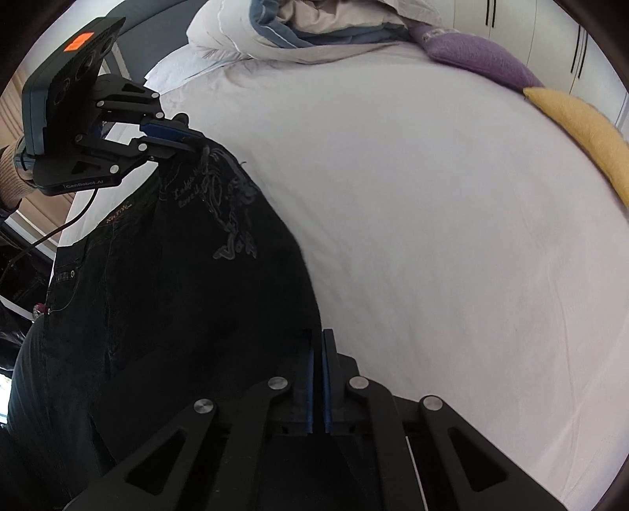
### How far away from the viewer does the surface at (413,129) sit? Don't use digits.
Two hundred eighty-eight millimetres.

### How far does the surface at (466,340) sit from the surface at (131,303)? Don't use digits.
Three hundred forty-five millimetres.

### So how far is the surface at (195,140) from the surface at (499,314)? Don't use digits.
Three hundred eighteen millimetres.

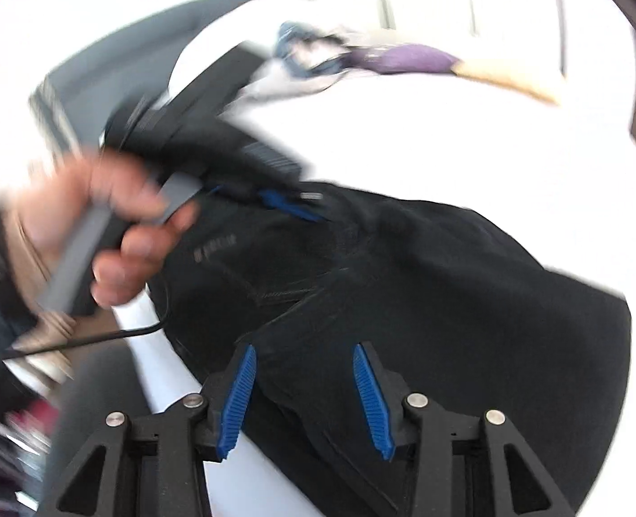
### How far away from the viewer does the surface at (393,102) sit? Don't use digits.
Five hundred ninety-seven millimetres.

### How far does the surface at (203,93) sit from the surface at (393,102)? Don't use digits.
Six hundred nine millimetres.

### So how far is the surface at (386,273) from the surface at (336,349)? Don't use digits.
Seventy-four millimetres.

